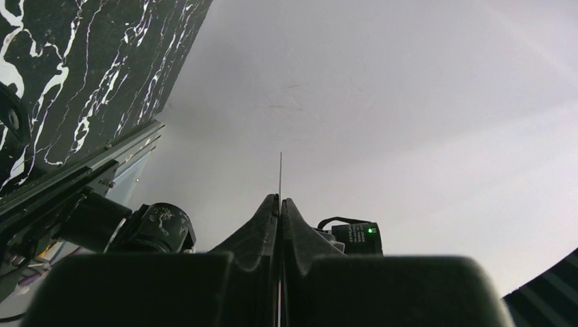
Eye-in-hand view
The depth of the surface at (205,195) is 66.4 centimetres.
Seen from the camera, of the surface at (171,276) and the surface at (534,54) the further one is the surface at (534,54).
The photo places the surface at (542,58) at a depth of 56.5 centimetres.
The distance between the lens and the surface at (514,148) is 62.8 centimetres.
